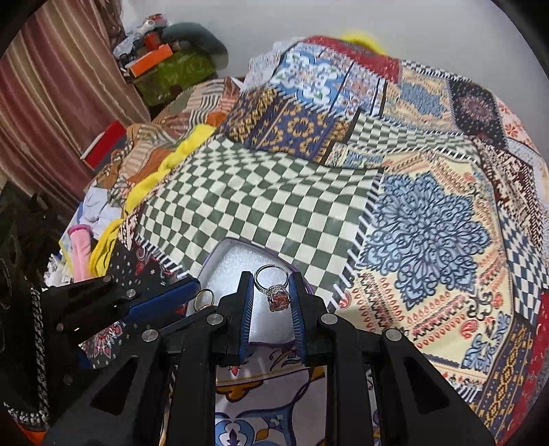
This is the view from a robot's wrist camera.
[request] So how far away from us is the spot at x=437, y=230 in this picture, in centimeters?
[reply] Around 14.4 cm
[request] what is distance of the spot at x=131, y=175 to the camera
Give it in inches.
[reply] Around 23.2 in
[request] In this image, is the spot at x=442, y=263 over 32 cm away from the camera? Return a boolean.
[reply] False
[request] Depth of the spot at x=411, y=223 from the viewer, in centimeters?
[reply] Around 15.5 cm
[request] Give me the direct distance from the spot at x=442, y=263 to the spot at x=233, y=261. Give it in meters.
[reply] Around 0.177 m
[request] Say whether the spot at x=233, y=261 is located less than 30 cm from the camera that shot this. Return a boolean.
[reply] True
